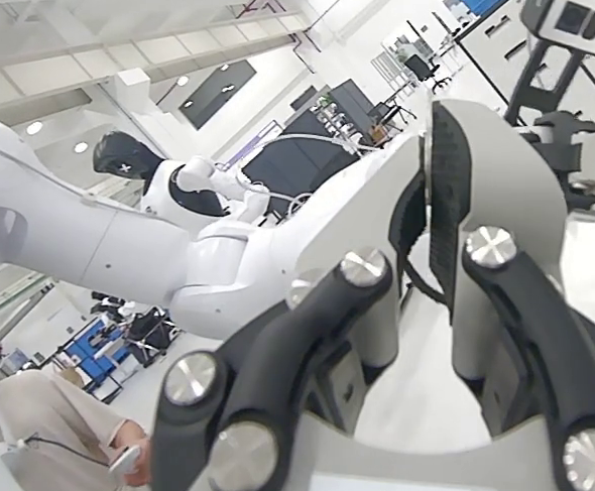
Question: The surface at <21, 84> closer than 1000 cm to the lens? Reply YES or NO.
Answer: YES.

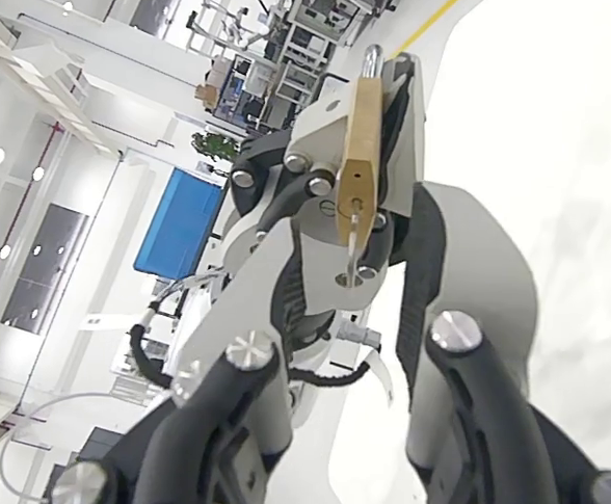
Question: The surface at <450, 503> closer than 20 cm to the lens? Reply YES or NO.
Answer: YES.

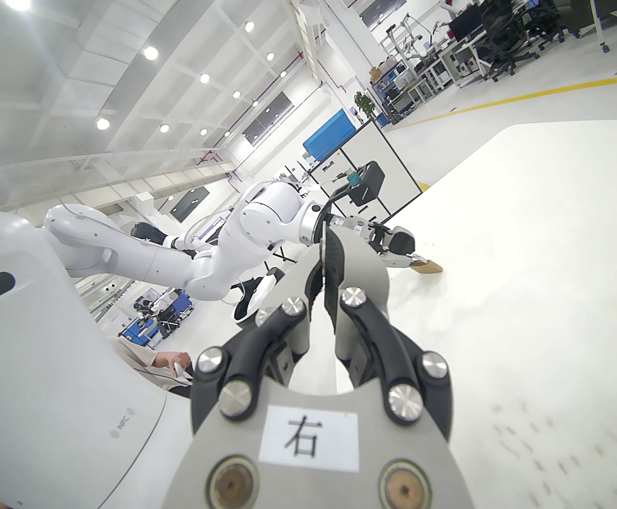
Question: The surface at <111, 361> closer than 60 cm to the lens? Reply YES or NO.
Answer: YES.

